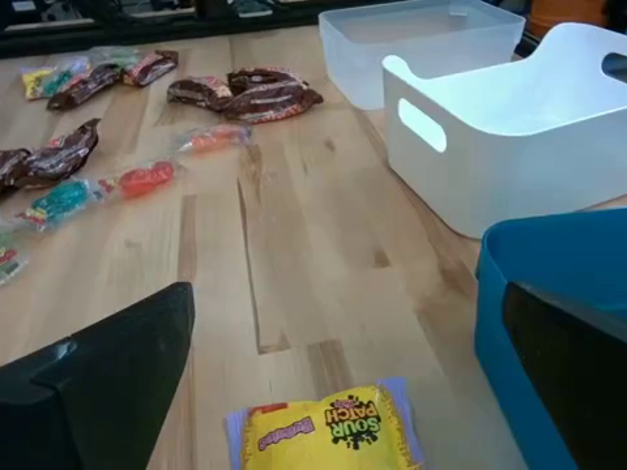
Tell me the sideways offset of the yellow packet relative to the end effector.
Something like 9 millimeters to the left.
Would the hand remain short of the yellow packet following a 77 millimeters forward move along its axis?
No.
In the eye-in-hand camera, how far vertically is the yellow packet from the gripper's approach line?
Estimate: 82 millimeters down.
